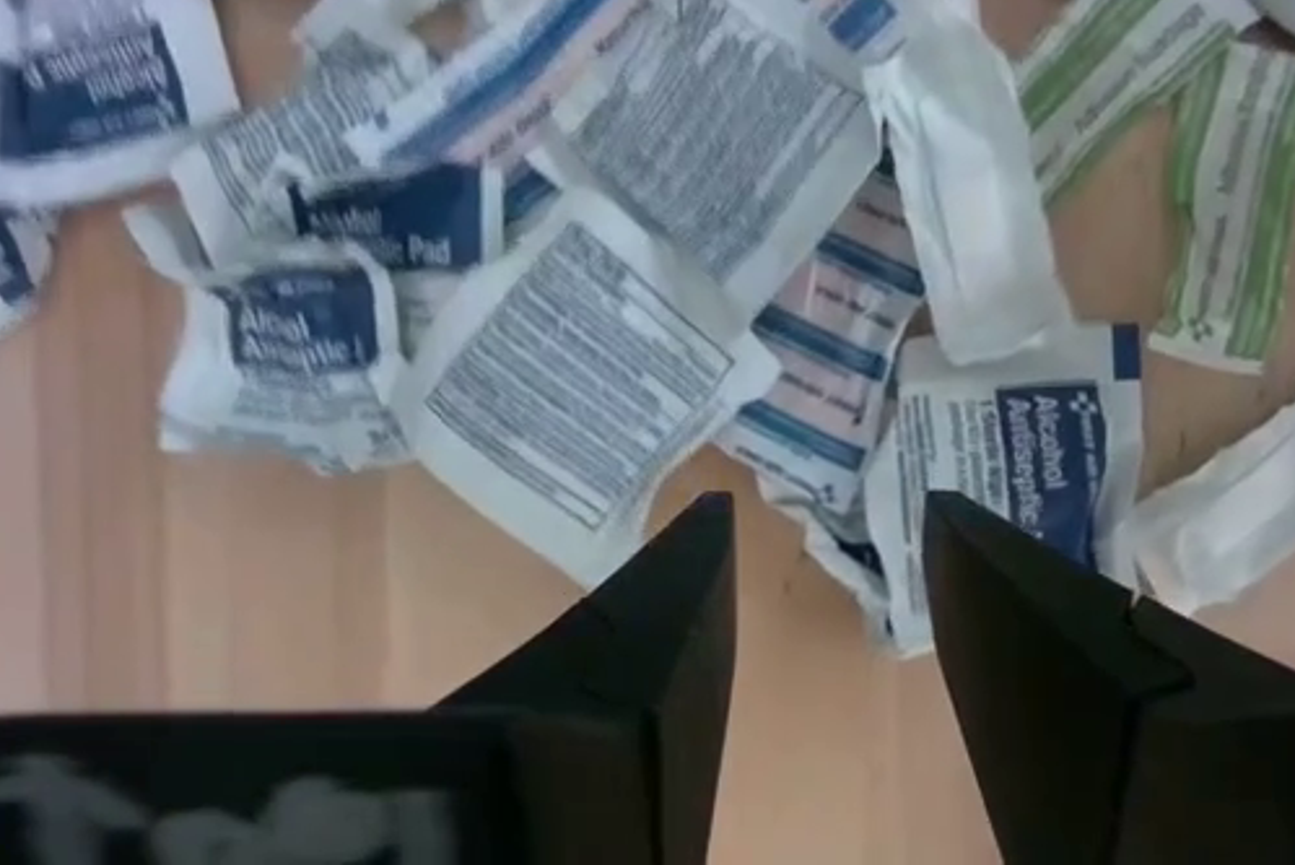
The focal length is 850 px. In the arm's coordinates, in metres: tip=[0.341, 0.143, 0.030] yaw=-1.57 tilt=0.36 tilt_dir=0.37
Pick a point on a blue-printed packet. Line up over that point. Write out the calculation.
Blue-printed packet: at (1018, 427)
Going straight down, the gripper lands at: (862, 498)
Offset right in the picture ≈ 0.026 m
Offset up in the picture ≈ 0.012 m
Picture right, in the arm's axes = (cos(yaw), sin(yaw)) = (cos(-1.57), sin(-1.57)) = (0.001, -1.000)
Picture up, in the arm's axes = (-sin(yaw), cos(yaw)) = (1.000, 0.001)
Move = offset right × picture right + offset up × picture up = 0.026 × (0.001, -1.000) + 0.012 × (1.000, 0.001) = (0.012, -0.026) m
Goal = tip + move = (0.341, 0.143) + (0.012, -0.026) = (0.353, 0.117) m
Distance to move = √(0.012² + (-0.026)²) = 0.029 m
Lined up before moving (within 0.02 m)? 0.029 ≥ 0.02, so no
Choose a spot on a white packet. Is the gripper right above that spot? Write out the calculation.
White packet: at (1226, 523)
Going straight down, the gripper lands at: (862, 498)
Offset right in the picture ≈ 0.062 m
Offset up in the picture ≈ -0.004 m
Picture right, in the arm's axes = (cos(yaw), sin(yaw)) = (cos(-1.57), sin(-1.57)) = (0.001, -1.000)
Picture up, in the arm's axes = (-sin(yaw), cos(yaw)) = (1.000, 0.001)
Move = offset right × picture right + offset up × picture up = 0.062 × (0.001, -1.000) + (-0.004) × (1.000, 0.001) = (-0.004, -0.062) m
Goal = tip + move = (0.341, 0.143) + (-0.004, -0.062) = (0.337, 0.081) m
Distance to move = √((-0.004)² + (-0.062)²) = 0.062 m
Lined up (within 0.02 m)? 0.062 ≥ 0.02, so no
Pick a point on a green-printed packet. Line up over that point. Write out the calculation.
Green-printed packet: at (1254, 100)
Going straight down, the gripper lands at: (862, 498)
Offset right in the picture ≈ 0.064 m
Offset up in the picture ≈ 0.067 m
Picture right, in the arm's axes = (cos(yaw), sin(yaw)) = (cos(-1.57), sin(-1.57)) = (0.001, -1.000)
Picture up, in the arm's axes = (-sin(yaw), cos(yaw)) = (1.000, 0.001)
Move = offset right × picture right + offset up × picture up = 0.064 × (0.001, -1.000) + 0.067 × (1.000, 0.001) = (0.067, -0.064) m
Goal = tip + move = (0.341, 0.143) + (0.067, -0.064) = (0.408, 0.079) m
Distance to move = √(0.067² + (-0.064)²) = 0.093 m
Lined up before moving (within 0.02 m)? 0.093 ≥ 0.02, so no
